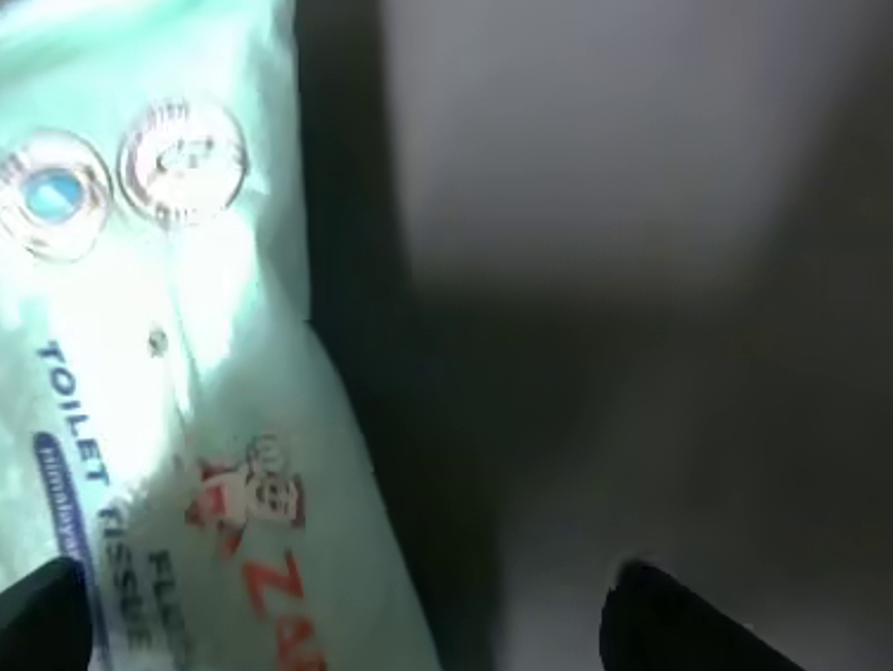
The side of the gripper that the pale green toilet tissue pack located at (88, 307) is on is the left.
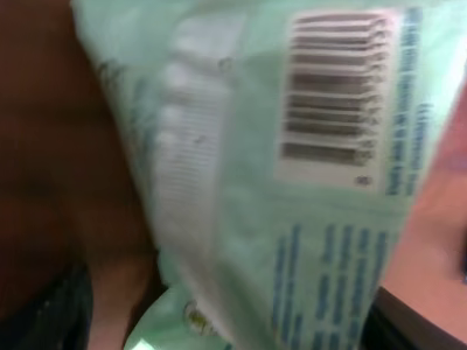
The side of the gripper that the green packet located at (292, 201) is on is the right.
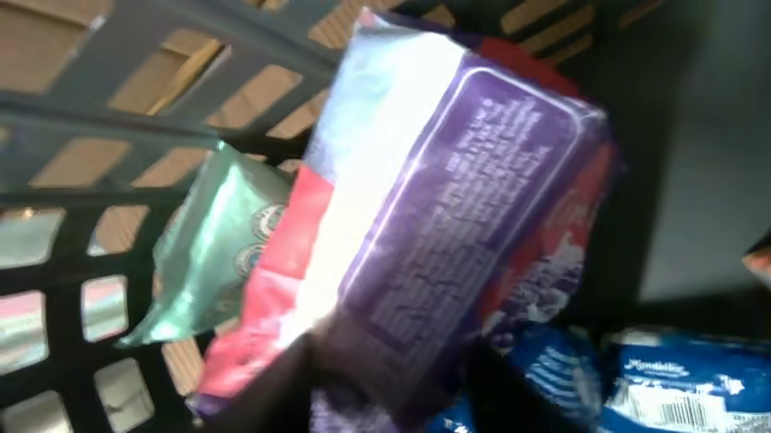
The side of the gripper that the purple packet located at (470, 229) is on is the right.
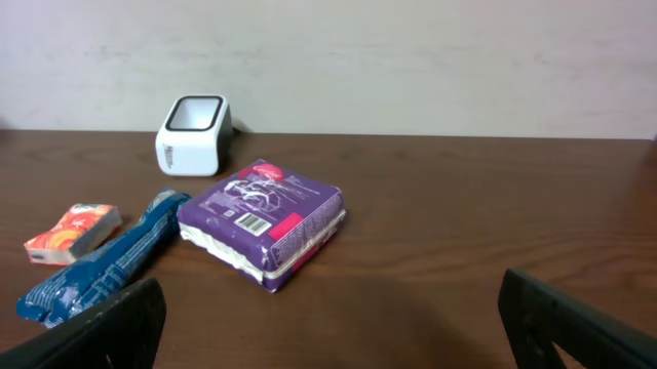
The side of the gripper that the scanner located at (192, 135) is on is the left.
